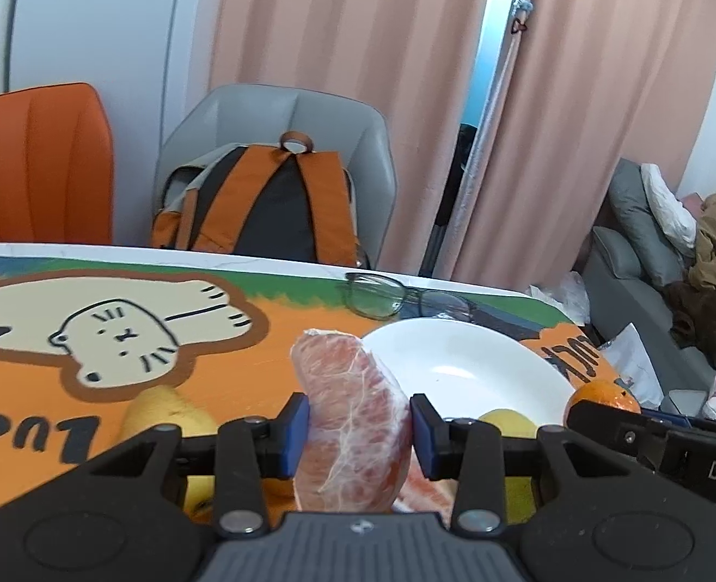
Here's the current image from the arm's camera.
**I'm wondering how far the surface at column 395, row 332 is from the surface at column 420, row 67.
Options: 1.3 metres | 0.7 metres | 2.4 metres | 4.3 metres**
1.3 metres

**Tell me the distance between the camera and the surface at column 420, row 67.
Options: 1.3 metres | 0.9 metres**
1.3 metres

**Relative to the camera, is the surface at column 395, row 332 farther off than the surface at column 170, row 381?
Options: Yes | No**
Yes

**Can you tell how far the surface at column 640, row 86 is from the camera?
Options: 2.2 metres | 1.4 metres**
1.4 metres

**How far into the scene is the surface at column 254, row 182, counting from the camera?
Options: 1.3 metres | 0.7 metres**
0.7 metres

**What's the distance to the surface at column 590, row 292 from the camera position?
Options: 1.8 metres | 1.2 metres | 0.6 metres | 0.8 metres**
1.8 metres

